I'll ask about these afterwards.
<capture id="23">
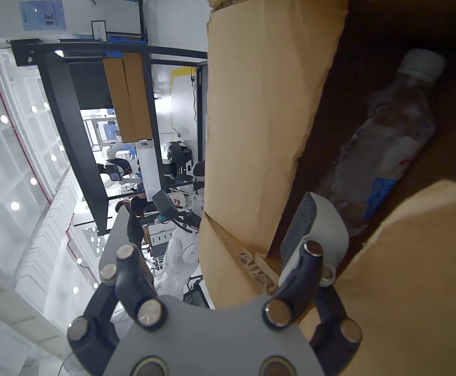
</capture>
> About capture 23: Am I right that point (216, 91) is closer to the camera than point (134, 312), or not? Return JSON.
{"answer": false}
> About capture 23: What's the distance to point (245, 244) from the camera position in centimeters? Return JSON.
{"answer_cm": 21.1}
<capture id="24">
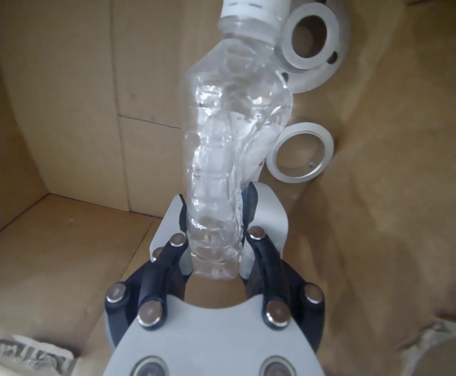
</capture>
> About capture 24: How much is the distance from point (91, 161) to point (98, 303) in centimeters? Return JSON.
{"answer_cm": 13.5}
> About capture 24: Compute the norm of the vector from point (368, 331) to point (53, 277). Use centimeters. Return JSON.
{"answer_cm": 24.3}
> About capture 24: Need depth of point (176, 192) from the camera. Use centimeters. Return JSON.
{"answer_cm": 18.5}
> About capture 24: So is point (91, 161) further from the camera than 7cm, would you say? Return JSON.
{"answer": true}
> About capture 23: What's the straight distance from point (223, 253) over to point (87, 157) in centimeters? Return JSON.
{"answer_cm": 90.8}
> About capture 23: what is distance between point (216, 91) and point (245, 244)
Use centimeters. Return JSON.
{"answer_cm": 17.4}
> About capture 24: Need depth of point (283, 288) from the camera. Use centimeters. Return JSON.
{"answer_cm": 6.2}
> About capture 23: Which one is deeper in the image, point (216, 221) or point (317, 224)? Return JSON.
{"answer": "point (216, 221)"}
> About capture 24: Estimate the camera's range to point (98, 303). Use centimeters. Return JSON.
{"answer_cm": 14.6}
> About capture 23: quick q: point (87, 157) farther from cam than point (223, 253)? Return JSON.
{"answer": true}
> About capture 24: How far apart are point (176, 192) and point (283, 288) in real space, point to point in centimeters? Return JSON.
{"answer_cm": 14.6}
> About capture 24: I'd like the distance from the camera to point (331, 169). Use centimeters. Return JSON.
{"answer_cm": 13.2}
